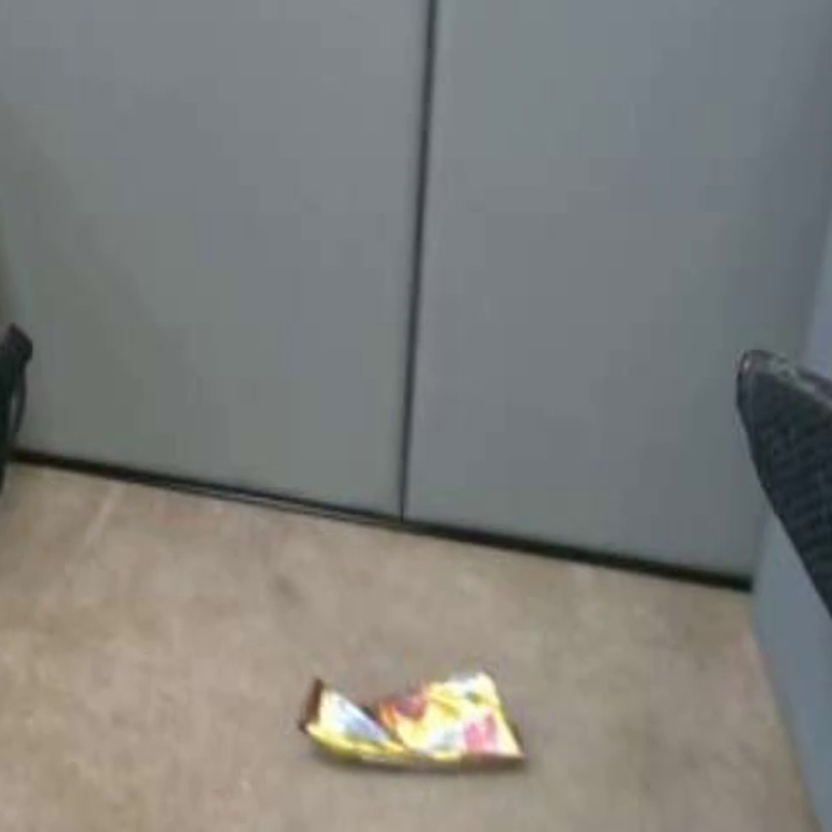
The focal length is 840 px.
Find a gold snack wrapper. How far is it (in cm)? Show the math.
Position in the image: (450, 723)
Edge pixels: (300, 725), (506, 718)
Apparent span = √((506 - 300)² + (725 - 718)²) = 206 px
Actual span ≈ 18.8 cm
Distance = focal length · actual span / apparent span = 840 · 18.8 / 206 = 76.7 cm
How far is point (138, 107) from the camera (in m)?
0.937
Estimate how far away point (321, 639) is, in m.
0.871
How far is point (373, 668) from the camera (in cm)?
84.2
